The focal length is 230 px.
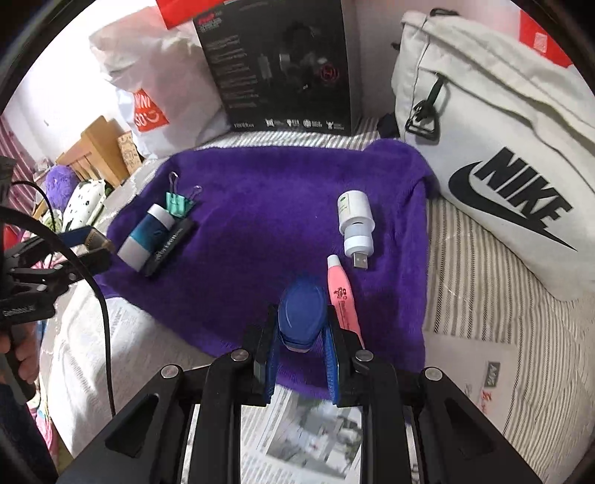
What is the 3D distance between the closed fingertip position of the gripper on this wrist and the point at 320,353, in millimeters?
41

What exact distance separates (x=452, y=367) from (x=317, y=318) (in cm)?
12.1

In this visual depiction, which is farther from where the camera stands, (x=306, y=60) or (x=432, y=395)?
(x=306, y=60)

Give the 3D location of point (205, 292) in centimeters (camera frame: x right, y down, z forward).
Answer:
(-8.7, 3.5, 19.1)

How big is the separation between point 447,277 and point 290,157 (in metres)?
0.198

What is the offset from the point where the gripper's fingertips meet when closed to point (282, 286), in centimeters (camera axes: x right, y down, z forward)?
(-1.7, -1.0, 5.5)

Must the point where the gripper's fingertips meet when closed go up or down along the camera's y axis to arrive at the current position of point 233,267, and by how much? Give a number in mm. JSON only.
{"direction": "up", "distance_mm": 24}

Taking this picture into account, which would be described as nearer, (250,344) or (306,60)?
(250,344)

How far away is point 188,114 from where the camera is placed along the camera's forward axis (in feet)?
0.944

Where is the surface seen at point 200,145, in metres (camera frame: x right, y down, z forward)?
(-0.185, -0.197, 0.355)

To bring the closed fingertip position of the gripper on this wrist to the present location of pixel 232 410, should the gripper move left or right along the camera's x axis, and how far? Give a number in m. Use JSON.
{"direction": "left", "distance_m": 0.020}

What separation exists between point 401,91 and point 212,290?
0.267 m

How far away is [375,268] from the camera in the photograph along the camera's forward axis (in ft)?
0.581

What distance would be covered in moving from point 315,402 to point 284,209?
17.6cm

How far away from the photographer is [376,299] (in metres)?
0.164

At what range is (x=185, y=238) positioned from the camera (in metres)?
0.229

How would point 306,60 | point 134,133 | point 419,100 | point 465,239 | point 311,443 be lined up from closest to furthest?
point 311,443 < point 419,100 < point 465,239 < point 306,60 < point 134,133

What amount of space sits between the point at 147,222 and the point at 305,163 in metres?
0.186

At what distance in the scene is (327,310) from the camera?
0.340 feet

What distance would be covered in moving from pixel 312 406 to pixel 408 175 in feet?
0.678

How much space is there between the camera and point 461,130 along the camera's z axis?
138 millimetres

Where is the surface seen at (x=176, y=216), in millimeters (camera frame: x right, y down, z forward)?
(-154, -45, 247)

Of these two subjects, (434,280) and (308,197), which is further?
(308,197)

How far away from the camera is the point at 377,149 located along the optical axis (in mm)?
212

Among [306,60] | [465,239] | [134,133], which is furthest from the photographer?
[134,133]

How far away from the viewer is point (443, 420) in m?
0.042

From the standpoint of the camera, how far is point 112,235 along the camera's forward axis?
21.5 centimetres
